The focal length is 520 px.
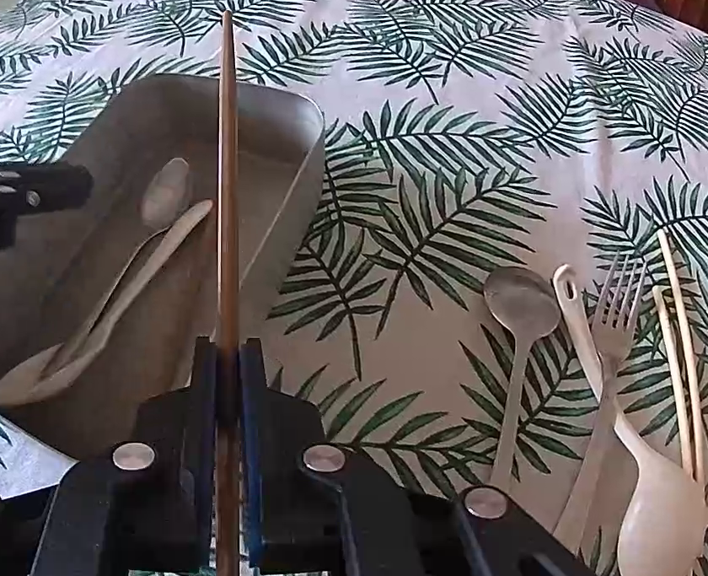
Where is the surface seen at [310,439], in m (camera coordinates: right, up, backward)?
(-0.007, -0.028, -0.092)

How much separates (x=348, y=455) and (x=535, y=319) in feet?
0.649

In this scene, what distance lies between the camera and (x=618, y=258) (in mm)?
284

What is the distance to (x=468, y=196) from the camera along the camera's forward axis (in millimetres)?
298

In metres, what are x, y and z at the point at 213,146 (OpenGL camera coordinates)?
(-0.085, 0.087, -0.303)

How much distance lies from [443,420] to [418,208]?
0.123 m

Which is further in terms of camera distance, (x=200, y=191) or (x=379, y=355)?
(x=200, y=191)

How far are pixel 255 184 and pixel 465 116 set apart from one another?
158 millimetres

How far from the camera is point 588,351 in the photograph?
0.245 m

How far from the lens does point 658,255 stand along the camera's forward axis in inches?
11.30

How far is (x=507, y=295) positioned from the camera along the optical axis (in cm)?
26.5

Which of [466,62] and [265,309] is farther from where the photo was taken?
[466,62]

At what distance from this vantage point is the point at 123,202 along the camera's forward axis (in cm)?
27.9

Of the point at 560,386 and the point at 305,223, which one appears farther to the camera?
the point at 305,223

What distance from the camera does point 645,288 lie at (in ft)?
0.898

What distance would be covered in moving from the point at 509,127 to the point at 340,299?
0.603 feet

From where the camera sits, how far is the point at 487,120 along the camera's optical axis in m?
0.344
